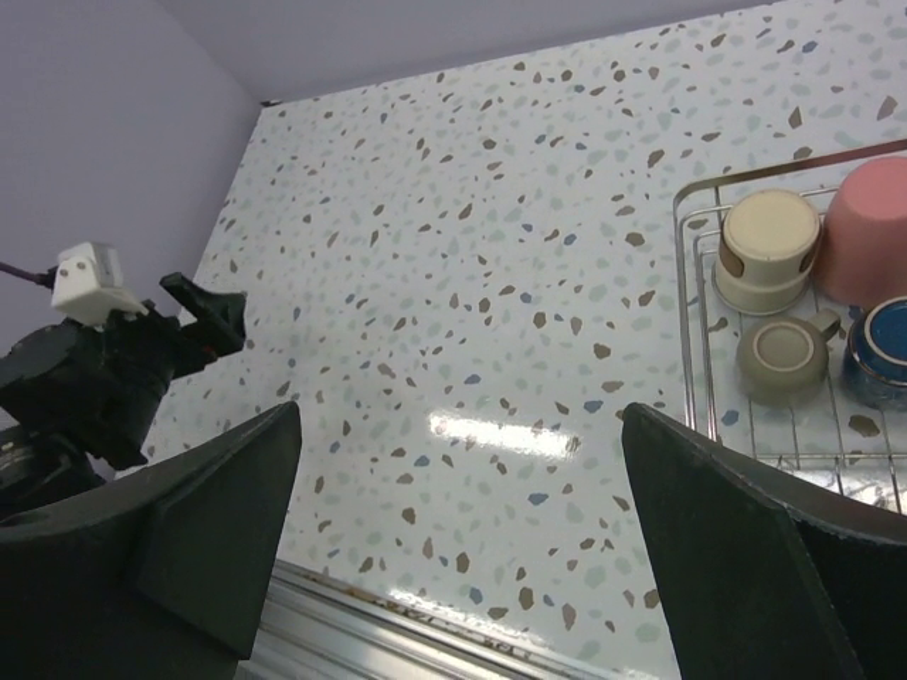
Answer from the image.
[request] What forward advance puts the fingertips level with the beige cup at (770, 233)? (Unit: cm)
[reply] 24.7 centimeters
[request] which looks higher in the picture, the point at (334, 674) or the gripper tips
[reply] the gripper tips
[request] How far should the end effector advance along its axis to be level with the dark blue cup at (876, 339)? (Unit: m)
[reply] 0.154 meters
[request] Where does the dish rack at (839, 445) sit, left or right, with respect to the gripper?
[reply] right
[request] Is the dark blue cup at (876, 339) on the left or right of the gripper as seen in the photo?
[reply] right
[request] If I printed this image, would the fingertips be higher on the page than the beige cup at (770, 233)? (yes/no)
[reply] no
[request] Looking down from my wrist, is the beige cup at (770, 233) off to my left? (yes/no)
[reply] no
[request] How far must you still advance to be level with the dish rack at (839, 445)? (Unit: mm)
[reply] 140 millimeters
